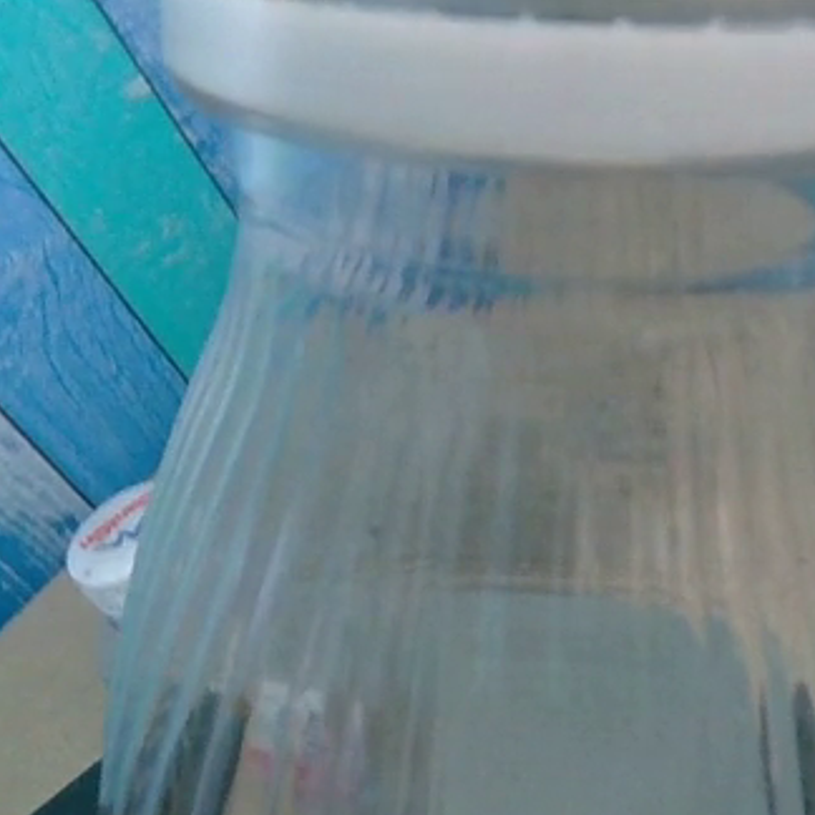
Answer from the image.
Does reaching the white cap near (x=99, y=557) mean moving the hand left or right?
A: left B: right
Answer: A
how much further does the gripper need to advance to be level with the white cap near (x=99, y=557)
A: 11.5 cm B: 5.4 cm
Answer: A
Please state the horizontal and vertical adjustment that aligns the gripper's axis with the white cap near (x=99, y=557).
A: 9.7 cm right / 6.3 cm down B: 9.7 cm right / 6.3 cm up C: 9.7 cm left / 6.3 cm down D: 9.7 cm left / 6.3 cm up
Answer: C
